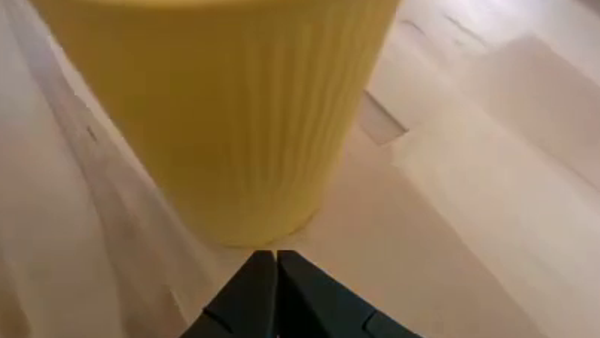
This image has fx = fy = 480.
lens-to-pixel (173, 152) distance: 9.8 cm
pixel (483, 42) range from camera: 20.9 cm
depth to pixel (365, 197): 16.8 cm
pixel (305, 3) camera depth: 6.6 cm
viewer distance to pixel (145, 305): 14.4 cm
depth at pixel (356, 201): 16.7 cm
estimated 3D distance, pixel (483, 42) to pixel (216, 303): 17.4 cm
